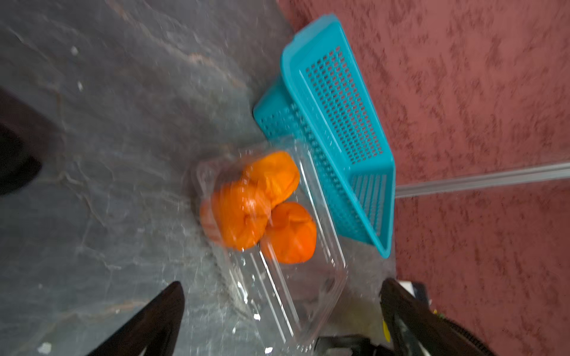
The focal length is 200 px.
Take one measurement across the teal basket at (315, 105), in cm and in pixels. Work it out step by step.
Physical size ≈ 32.3 cm
Edge pixels: (287, 45), (365, 242)
Size in the image = sqrt((365 - 287)^2 + (242 - 45)^2) = 212 px
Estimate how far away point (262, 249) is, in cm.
24.8
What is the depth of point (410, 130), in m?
0.626
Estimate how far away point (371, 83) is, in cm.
53.8
